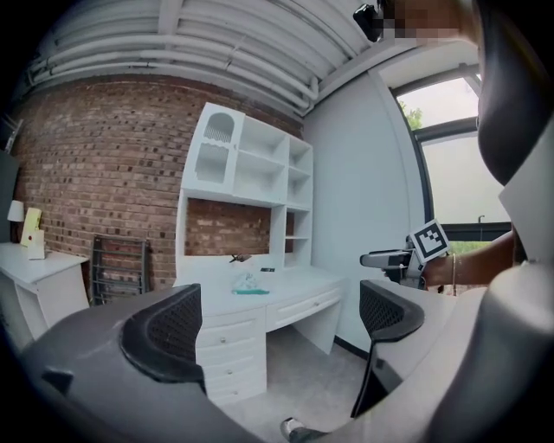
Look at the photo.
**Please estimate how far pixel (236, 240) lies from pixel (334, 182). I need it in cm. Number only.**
102.4

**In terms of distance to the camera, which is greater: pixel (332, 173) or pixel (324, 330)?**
pixel (332, 173)

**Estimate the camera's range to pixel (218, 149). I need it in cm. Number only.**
73.3

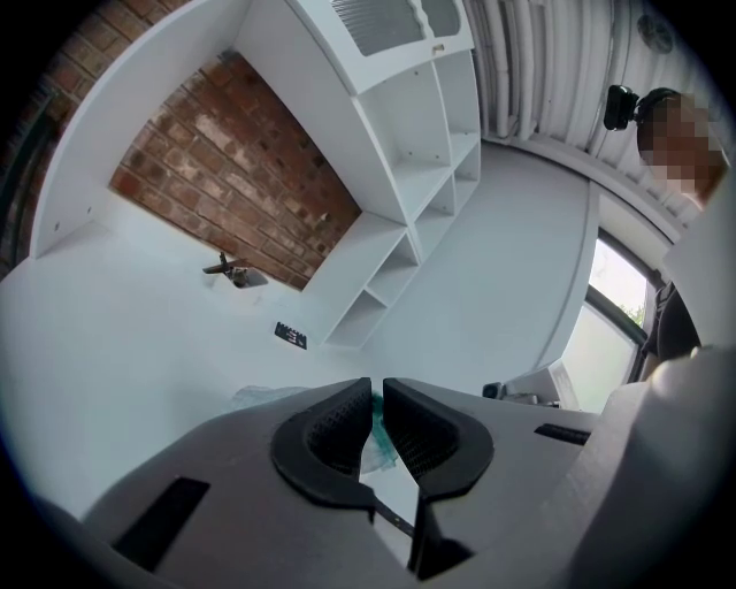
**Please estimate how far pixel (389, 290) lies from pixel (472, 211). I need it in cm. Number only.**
77.0

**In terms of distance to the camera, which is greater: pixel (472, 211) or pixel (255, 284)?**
pixel (472, 211)

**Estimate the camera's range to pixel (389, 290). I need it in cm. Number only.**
82.2

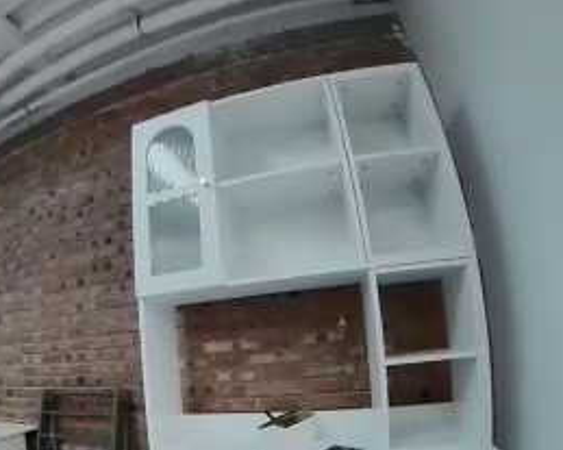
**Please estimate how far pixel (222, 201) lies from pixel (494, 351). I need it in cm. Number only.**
102.0

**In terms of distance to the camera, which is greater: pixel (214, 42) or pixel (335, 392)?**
pixel (214, 42)

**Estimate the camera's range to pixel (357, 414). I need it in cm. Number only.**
96.2

